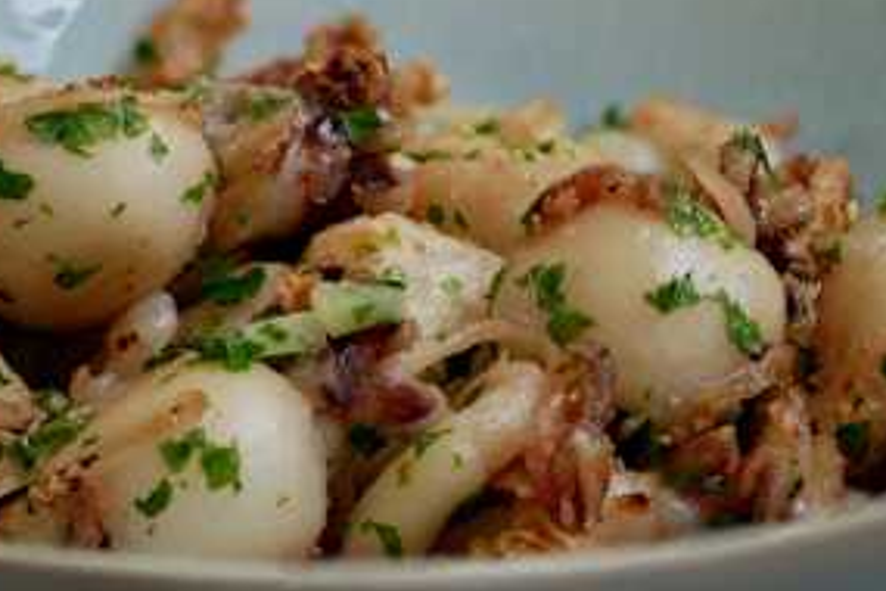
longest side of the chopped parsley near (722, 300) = 1.4 centimetres
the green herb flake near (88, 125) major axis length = 1.4 centimetres
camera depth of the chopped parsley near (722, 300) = 43.2 centimetres
